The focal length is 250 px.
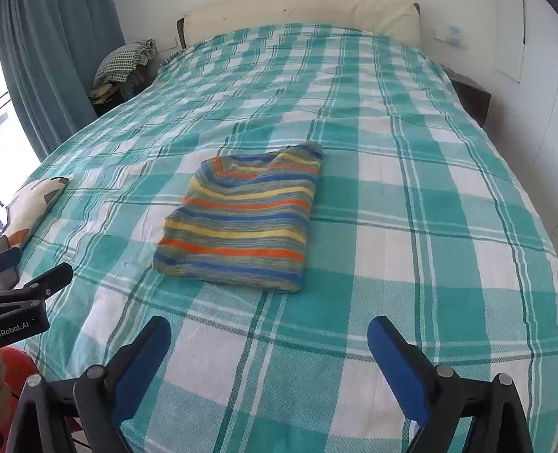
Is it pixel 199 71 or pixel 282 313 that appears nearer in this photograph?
pixel 282 313

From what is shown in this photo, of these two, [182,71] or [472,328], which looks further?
[182,71]

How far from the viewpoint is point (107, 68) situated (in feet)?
4.821

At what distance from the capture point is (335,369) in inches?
7.88

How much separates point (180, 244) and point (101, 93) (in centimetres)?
225.6

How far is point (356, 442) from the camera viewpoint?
147mm

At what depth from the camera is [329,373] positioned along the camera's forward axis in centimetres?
19.8

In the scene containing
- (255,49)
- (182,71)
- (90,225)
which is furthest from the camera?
(182,71)

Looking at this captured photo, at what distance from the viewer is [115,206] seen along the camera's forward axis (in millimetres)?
414

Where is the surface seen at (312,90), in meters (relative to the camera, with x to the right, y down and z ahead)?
(0.117, -0.461, 0.743)

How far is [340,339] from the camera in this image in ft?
0.723

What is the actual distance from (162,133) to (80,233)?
37.7cm

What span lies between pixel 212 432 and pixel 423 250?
1.021ft

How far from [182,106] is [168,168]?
0.469 meters

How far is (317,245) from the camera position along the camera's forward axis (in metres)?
0.301

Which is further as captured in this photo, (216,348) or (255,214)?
(255,214)

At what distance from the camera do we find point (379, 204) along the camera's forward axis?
33.3 cm

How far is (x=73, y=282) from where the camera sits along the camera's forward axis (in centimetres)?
30.7

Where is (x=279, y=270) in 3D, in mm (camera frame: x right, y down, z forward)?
(1, 47, 261)

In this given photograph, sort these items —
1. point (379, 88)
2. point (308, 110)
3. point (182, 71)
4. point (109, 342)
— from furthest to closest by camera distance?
point (182, 71)
point (379, 88)
point (308, 110)
point (109, 342)

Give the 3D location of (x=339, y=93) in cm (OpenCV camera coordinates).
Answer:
(19.9, -43.5, 70.7)

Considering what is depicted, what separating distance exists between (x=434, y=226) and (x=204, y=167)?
0.373 meters

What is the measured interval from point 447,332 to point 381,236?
0.146 meters
